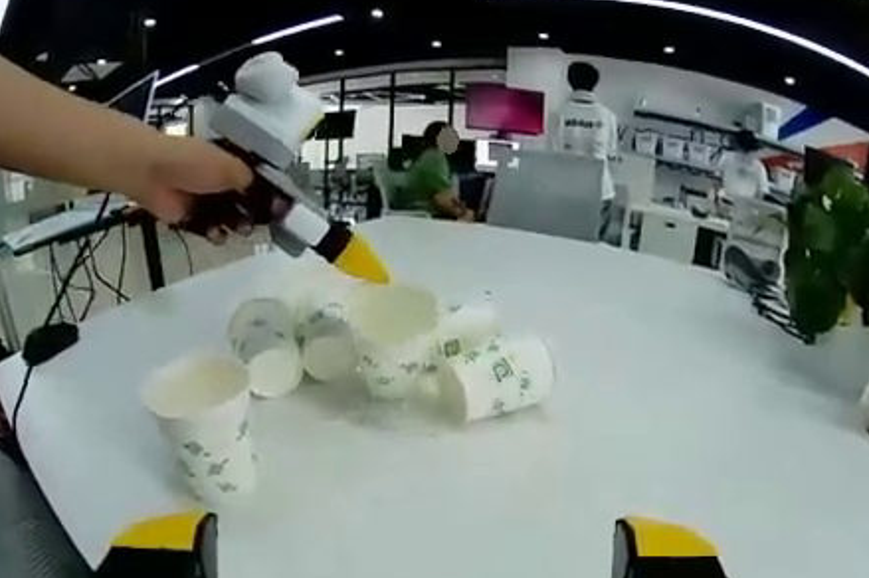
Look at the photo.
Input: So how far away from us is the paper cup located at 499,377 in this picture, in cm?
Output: About 32.0cm
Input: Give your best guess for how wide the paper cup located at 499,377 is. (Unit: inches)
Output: About 2.3in
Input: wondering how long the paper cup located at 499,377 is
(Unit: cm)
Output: About 9.5cm
